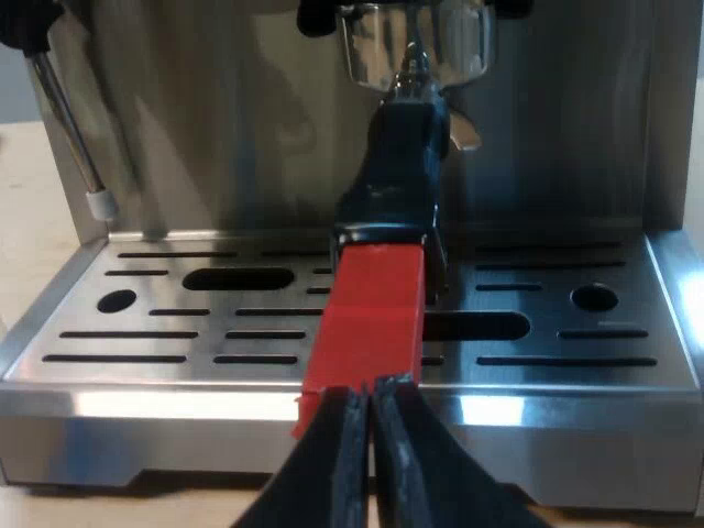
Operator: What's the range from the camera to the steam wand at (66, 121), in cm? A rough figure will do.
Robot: 33 centimeters.
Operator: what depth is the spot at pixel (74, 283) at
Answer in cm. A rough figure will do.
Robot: 35 centimeters.
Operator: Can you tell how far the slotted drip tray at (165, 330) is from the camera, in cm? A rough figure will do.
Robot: 30 centimeters.
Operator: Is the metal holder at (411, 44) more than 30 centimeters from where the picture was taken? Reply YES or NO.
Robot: NO.
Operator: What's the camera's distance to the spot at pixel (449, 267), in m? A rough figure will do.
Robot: 0.32 meters.
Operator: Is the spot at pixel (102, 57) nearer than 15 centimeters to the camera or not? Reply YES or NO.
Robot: NO.
